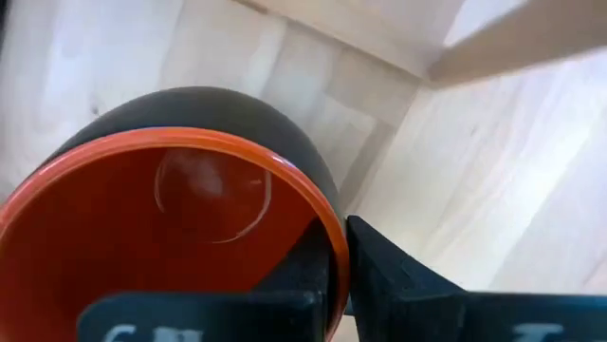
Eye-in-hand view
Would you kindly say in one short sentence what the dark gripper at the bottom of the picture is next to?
The gripper is next to the rim of a rounded cup.
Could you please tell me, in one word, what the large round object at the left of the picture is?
Cup
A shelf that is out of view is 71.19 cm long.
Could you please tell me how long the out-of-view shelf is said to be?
71.19 cm
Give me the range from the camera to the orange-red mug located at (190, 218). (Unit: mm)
153
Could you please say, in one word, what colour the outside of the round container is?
Black
